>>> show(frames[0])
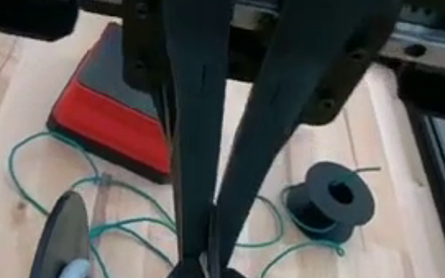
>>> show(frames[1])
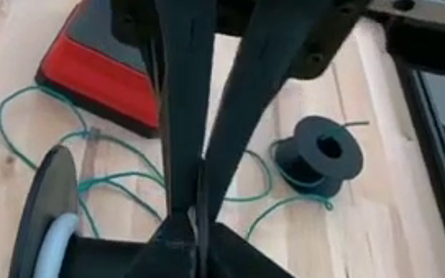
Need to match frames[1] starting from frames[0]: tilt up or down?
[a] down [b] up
[a] down
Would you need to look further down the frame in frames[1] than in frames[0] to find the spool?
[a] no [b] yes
[a] no
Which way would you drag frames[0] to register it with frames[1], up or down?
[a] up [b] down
[a] up
